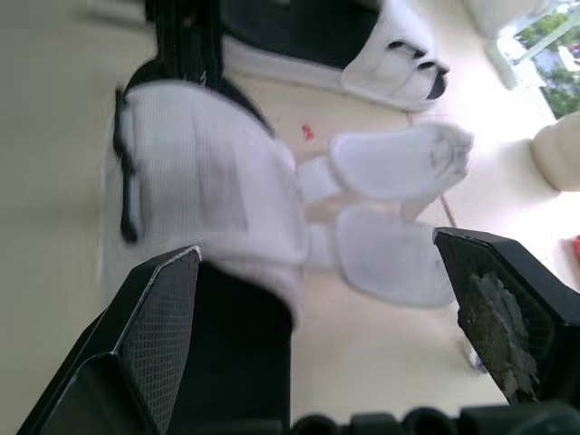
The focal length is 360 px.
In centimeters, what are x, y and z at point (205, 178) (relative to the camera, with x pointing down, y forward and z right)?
(-1.6, 14.5, -3.5)

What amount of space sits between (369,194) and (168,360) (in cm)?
17.3

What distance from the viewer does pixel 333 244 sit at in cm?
21.6

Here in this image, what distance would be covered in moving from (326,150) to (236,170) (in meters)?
0.14

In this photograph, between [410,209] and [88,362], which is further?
[410,209]

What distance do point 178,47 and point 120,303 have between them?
16.5 cm

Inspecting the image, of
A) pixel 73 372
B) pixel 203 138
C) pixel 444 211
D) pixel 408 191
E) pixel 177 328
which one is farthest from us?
pixel 444 211

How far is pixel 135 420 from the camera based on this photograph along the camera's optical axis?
6.2 cm

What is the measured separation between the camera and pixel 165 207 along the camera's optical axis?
0.445ft

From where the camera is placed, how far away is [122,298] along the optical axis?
0.227 ft

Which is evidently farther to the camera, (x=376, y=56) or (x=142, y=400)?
(x=376, y=56)

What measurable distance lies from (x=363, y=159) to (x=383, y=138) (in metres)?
0.02

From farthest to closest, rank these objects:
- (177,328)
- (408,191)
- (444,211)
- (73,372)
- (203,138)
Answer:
(444,211)
(408,191)
(203,138)
(177,328)
(73,372)

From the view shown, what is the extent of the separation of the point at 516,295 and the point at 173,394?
73 millimetres

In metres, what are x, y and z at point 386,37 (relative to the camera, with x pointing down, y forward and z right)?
(-0.141, 0.272, 0.074)

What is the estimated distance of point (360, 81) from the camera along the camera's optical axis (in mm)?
308

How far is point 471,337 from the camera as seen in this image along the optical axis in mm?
83

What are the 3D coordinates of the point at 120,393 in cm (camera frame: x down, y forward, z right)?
(3.0, 6.0, -2.9)

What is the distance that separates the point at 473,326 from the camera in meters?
0.08

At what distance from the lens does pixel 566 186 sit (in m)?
0.38

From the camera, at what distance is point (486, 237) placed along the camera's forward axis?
0.08 meters

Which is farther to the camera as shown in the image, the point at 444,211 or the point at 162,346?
the point at 444,211

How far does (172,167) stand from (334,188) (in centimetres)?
12.0
